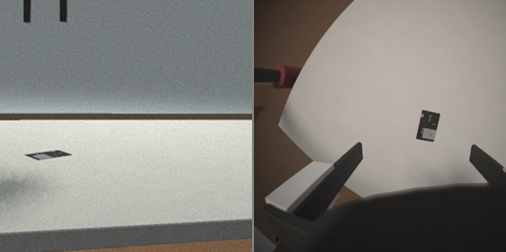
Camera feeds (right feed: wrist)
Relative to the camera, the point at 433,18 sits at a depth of 323 mm.
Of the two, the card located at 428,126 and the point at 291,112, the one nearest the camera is the card located at 428,126.
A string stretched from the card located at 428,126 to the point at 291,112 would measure 469 mm.
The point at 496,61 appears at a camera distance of 310 mm.
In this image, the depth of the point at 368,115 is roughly 416 mm.
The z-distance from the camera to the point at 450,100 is 365 mm.
